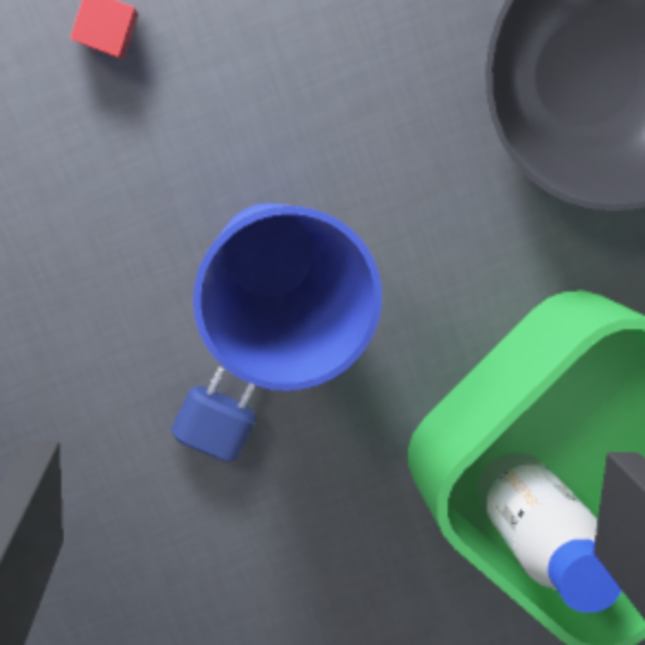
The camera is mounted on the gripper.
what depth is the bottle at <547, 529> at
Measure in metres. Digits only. 0.390
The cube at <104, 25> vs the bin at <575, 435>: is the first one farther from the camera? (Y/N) N
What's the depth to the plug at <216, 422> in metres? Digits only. 0.403
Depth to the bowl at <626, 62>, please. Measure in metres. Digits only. 0.399
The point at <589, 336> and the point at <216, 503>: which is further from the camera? point at <216, 503>
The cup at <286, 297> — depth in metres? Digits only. 0.401
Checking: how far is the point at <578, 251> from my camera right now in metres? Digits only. 0.428
